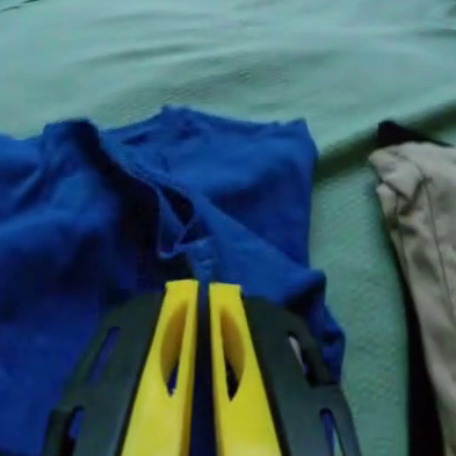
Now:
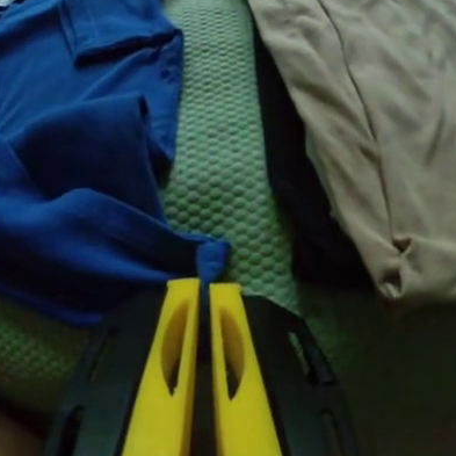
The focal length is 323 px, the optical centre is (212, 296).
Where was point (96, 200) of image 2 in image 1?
out of view
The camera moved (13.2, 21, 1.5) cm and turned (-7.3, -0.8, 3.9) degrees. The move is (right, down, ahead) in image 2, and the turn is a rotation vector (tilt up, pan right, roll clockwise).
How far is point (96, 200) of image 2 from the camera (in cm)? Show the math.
Same point in image 1: out of view, so can't triangulate
Depth ≈ 18.1 cm
